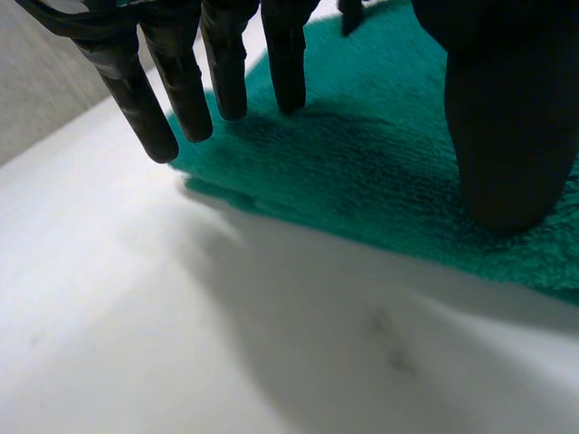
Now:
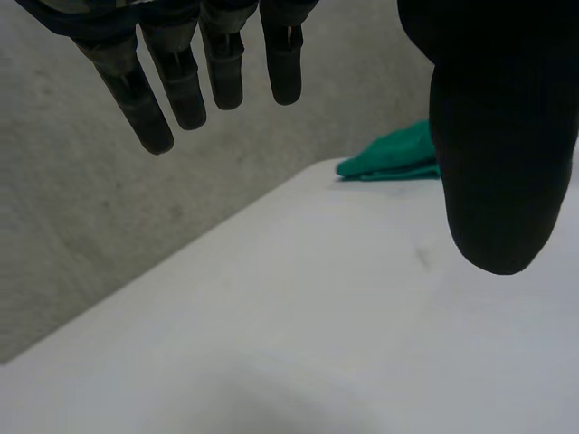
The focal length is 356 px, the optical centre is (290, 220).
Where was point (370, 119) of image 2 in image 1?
out of view
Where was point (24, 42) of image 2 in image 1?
out of view
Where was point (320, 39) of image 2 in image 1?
out of view
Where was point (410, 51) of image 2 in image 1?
out of view
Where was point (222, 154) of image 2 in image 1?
out of view
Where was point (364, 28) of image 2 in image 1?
out of view
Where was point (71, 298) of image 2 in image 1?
[63, 100]
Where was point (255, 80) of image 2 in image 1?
out of view
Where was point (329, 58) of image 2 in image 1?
out of view
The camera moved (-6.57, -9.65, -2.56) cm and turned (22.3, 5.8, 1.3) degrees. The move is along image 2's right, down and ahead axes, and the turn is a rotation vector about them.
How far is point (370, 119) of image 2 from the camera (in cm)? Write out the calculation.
Same point in image 1: out of view, so can't triangulate
Estimated depth: about 118.7 cm
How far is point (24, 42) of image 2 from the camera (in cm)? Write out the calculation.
Same point in image 1: out of view, so can't triangulate
Estimated depth: about 55.2 cm
